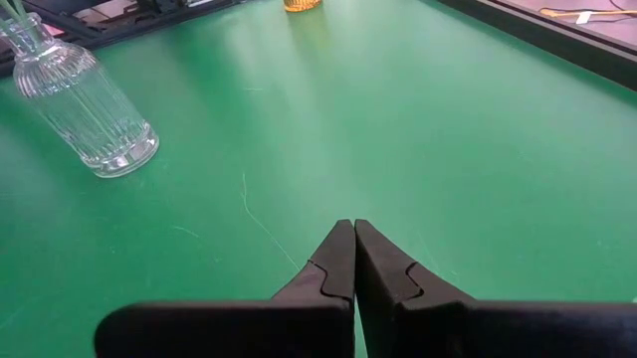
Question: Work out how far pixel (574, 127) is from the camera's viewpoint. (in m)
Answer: Close to 0.227 metres.

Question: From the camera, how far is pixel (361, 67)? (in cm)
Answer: 34.7 centimetres.

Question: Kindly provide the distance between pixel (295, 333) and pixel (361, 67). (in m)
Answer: 0.344 metres or so.

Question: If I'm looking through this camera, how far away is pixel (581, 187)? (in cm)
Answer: Maybe 19.2 centimetres.

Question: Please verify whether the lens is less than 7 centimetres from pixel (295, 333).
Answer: Yes

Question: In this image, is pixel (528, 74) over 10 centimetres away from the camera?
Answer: Yes

